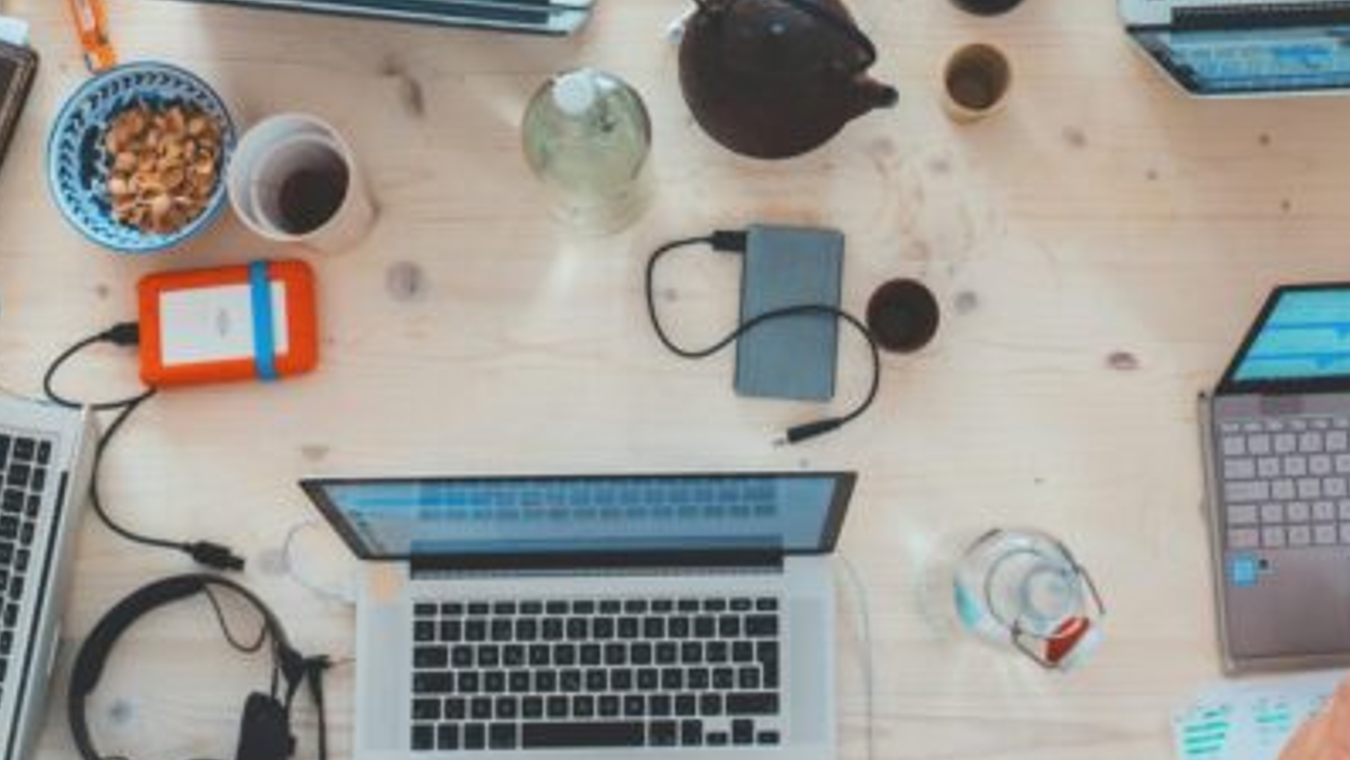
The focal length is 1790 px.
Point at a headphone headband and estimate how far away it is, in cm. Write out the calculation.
Pixel: (113, 636)
Edges: (69, 724), (256, 595)
Span in pixels = √((256 - 69)² + (724 - 595)²) = 227 px
True span ≈ 16.5 cm
Depth = focal length × true span / span in pixels = 1790 × 16.5 / 227 = 130.1 cm
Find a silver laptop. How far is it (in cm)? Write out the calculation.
Pixel: (595, 693)
Edges: (357, 700), (832, 680)
Span in pixels = √((832 - 357)² + (700 - 680)²) = 475 px
True span ≈ 34.5 cm
Depth = focal length × true span / span in pixels = 1790 × 34.5 / 475 = 130.0 cm
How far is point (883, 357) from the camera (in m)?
1.36
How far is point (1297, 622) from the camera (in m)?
1.33
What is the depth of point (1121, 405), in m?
1.36
